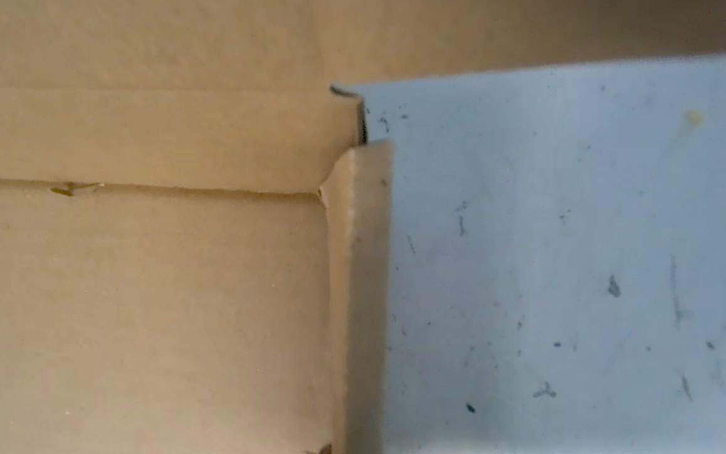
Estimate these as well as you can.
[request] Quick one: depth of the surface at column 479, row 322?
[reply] Roughly 12.4 centimetres
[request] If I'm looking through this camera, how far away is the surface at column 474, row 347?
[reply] Roughly 12.4 centimetres
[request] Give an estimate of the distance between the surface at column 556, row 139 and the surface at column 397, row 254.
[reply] Roughly 5.3 centimetres
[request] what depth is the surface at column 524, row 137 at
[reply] Roughly 12.5 centimetres
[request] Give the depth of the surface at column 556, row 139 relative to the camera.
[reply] Roughly 12.5 centimetres
